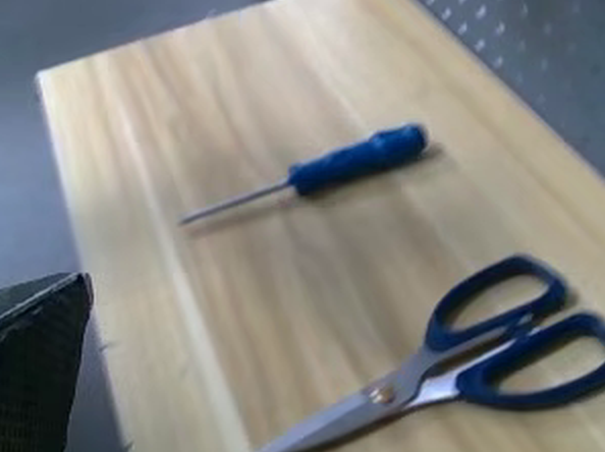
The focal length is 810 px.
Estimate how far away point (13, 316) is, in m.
0.081
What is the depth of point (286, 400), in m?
0.374
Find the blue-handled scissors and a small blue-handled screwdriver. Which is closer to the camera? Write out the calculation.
Blue-handled scissors: pixel (496, 347), depth ~ 38.0 cm
Small blue-handled screwdriver: pixel (396, 147), depth ~ 48.5 cm
Depths: 38.0 < 48.5
Closer to the camera: blue-handled scissors
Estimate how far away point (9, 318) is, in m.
0.080
